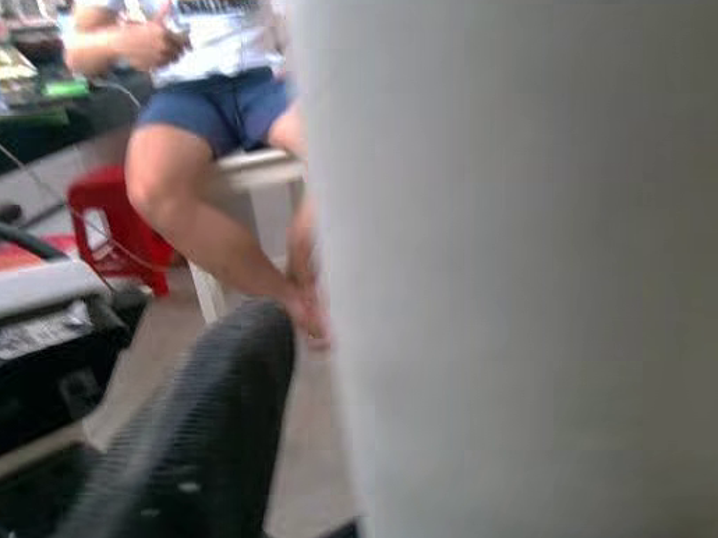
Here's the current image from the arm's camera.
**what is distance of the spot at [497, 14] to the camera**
Around 41 millimetres.

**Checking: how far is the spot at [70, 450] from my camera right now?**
Around 167 millimetres.

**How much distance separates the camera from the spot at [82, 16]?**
1003 millimetres, roughly.

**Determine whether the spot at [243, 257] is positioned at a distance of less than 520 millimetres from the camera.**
no

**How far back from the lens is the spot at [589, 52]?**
Depth: 41 millimetres.

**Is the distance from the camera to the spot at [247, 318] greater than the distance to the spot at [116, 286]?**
no

